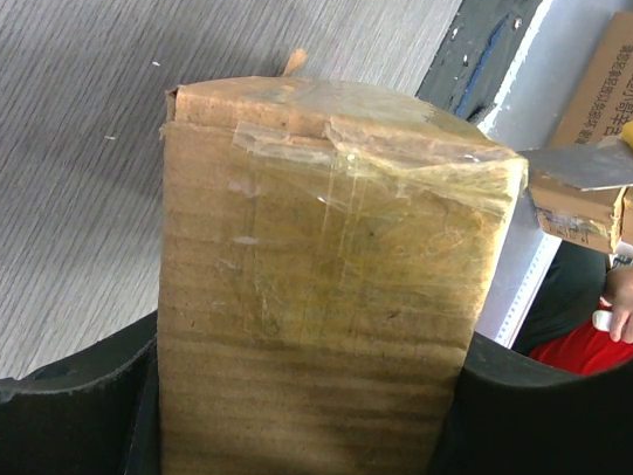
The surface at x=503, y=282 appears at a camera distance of 24 inches.
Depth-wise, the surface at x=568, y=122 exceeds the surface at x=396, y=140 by 19 inches.
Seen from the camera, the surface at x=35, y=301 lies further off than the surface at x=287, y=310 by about 4 inches.
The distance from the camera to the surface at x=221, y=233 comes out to 3 inches.
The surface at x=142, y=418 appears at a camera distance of 3 inches.
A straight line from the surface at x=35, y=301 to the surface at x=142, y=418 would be 5 inches long.
